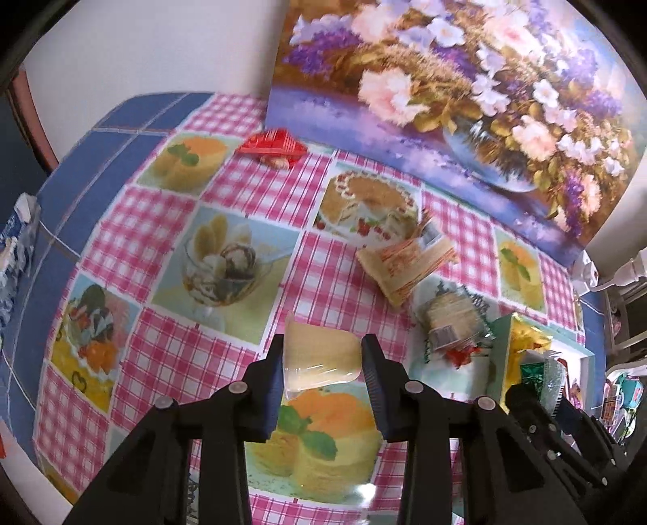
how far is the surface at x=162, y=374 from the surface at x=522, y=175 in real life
around 478 mm
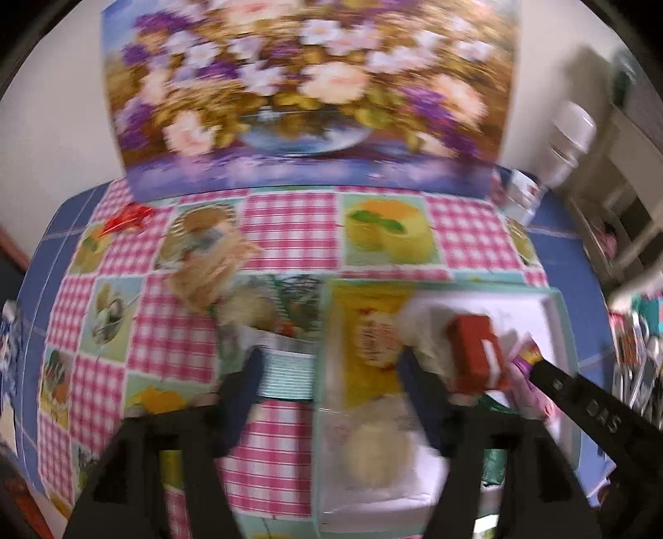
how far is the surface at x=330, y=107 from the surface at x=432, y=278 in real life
around 234 mm
